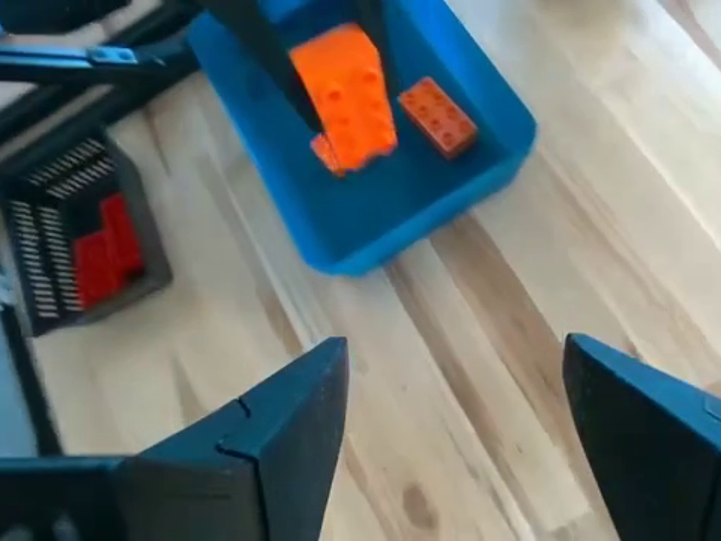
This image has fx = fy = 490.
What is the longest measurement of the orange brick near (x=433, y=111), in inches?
2.7
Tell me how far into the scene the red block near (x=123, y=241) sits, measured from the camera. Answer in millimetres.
413
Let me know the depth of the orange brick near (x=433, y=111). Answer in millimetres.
393
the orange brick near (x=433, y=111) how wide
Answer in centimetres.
3.3
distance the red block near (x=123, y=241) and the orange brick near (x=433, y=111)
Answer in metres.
0.283
